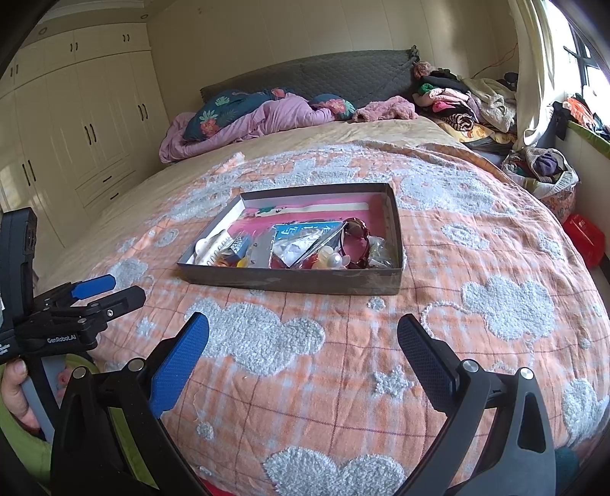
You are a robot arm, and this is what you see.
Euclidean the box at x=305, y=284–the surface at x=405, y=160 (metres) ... 0.543
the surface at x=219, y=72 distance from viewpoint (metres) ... 1.889
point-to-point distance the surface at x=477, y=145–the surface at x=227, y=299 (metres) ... 1.690
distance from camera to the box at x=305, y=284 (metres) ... 0.266
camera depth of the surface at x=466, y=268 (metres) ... 0.241
